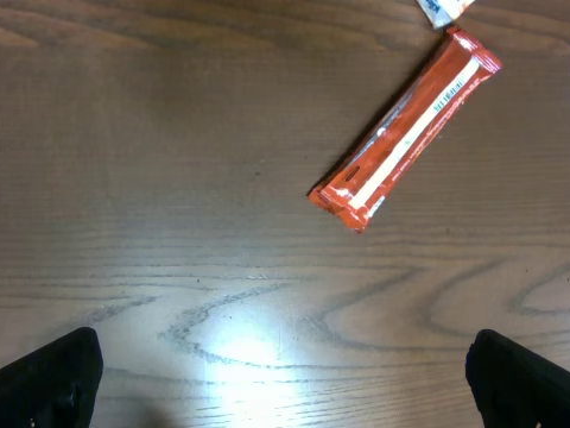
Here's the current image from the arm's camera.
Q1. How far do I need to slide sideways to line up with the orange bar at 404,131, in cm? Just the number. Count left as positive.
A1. -9.4

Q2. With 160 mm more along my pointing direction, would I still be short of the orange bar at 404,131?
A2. Yep.

